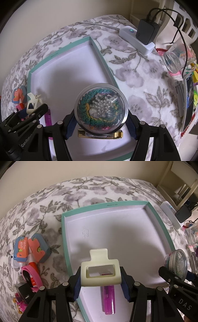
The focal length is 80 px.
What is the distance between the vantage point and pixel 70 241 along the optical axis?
161 millimetres

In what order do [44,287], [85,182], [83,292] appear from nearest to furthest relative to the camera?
[44,287] → [83,292] → [85,182]

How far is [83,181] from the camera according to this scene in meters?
0.259

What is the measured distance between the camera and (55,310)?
4.17 inches

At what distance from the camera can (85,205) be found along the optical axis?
20.2 cm

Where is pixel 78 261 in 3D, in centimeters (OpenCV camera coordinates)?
(-3.9, 3.7, 14.7)

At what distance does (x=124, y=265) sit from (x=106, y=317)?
0.371 ft

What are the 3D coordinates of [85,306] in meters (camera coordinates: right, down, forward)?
(-0.025, 0.117, 0.112)

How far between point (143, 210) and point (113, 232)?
129 millimetres

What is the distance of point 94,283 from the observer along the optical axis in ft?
0.288

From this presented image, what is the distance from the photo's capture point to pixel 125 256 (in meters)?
0.152

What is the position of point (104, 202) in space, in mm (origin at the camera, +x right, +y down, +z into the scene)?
(14, -111, 210)

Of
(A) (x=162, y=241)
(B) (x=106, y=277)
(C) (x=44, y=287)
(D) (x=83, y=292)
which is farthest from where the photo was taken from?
(A) (x=162, y=241)

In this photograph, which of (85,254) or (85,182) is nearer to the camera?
(85,254)

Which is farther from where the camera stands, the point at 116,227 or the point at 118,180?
the point at 118,180

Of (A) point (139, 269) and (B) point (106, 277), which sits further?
(A) point (139, 269)

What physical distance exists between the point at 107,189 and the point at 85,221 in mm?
157

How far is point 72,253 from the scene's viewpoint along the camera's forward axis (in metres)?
0.152

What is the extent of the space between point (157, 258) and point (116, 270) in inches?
4.93

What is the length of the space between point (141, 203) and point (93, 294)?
0.810ft

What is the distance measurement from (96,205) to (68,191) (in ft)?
0.510

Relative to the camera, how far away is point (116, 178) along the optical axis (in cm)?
27.8

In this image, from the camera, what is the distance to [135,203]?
7.22 inches
